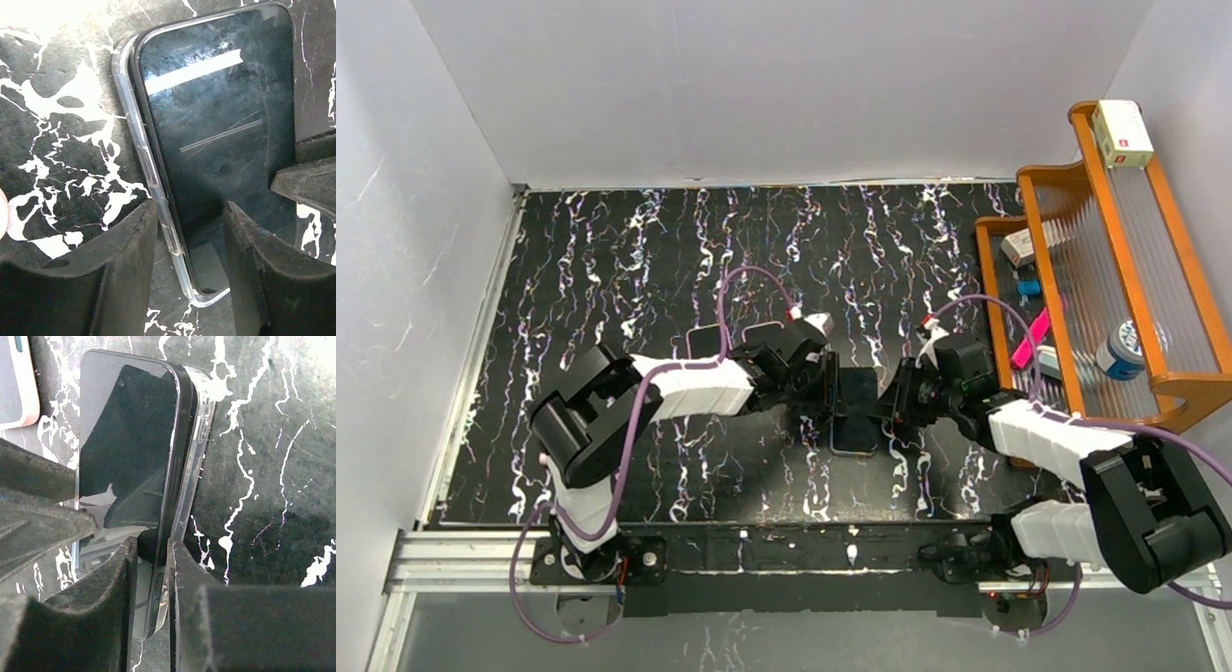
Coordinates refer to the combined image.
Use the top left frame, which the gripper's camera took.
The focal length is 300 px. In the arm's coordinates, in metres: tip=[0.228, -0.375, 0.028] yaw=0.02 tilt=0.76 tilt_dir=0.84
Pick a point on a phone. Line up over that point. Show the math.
Phone: pixel (217, 119)
Going straight down, the gripper lands at: (188, 206)
Error right in the picture ≈ 0.012 m
Error up in the picture ≈ 0.043 m
Picture right, in the arm's axes = (cos(yaw), sin(yaw)) = (cos(0.02), sin(0.02)) = (1.000, 0.020)
Picture up, in the arm's axes = (-sin(yaw), cos(yaw)) = (-0.020, 1.000)
Move = error right · picture right + error up · picture up = 0.012 · (1.000, 0.020) + 0.043 · (-0.020, 1.000) = (0.011, 0.043) m
Goal = tip + move = (0.228, -0.375) + (0.011, 0.043) = (0.239, -0.332) m
Length of the move = √(0.011² + 0.043²) = 0.044 m
Lined up to begin with (within 0.02 m)? 0.044 ≥ 0.02, so no
